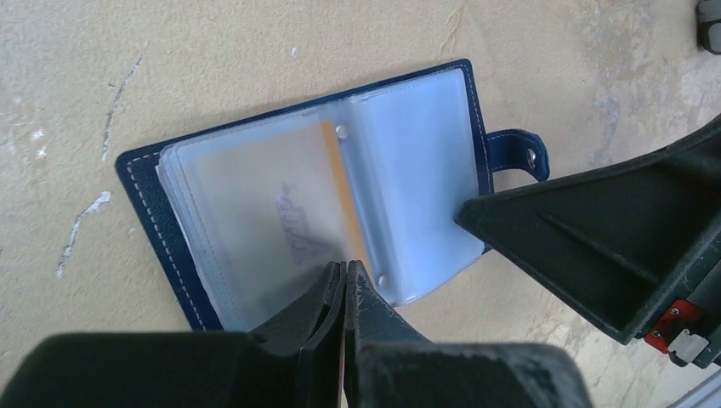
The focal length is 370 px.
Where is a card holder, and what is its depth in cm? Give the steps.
Pixel: (337, 178)
Opposite edges: (158, 257), (545, 150)
Size in the image = √((545 − 158)² + (257 − 150)²) = 402 px
Actual size ≈ 17.2 cm
Distance = focal length × actual size / size in the image = 370 × 17.2 / 402 = 15.8 cm
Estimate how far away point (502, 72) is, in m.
0.20
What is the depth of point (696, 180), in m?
0.12
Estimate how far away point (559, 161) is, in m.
0.23
